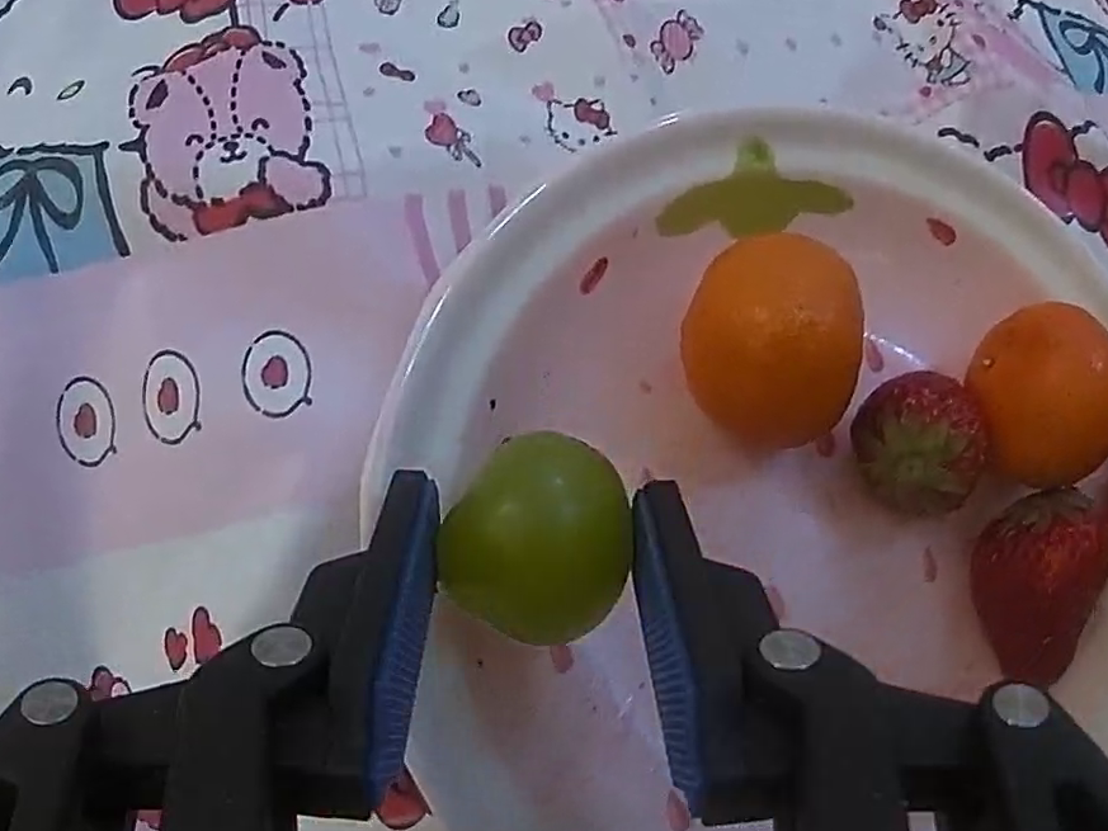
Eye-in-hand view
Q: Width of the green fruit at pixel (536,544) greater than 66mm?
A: no
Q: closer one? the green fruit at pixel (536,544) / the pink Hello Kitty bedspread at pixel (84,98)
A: green fruit
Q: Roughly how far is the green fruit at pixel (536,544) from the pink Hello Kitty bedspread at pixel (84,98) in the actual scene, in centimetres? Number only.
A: 15.4
